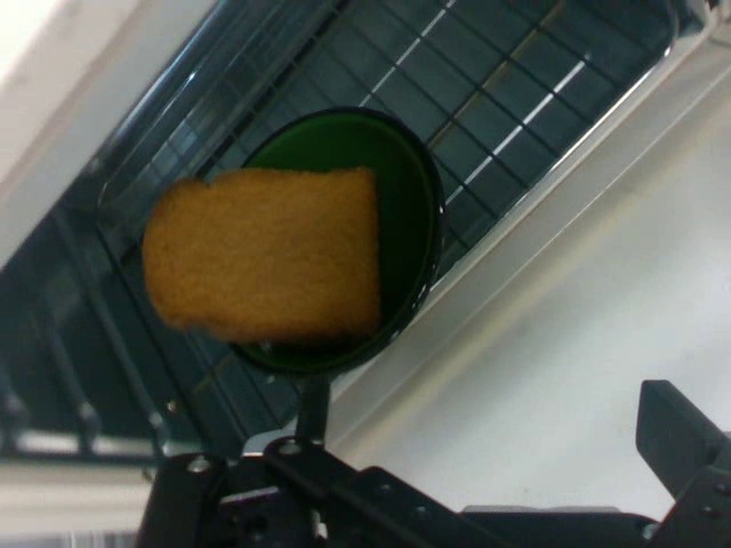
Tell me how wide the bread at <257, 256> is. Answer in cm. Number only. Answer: 13.2
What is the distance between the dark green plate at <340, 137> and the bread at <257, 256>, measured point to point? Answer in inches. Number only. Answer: 3.3
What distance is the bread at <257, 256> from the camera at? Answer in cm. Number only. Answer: 39.2
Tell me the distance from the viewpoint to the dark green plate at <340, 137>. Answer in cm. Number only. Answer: 40.1
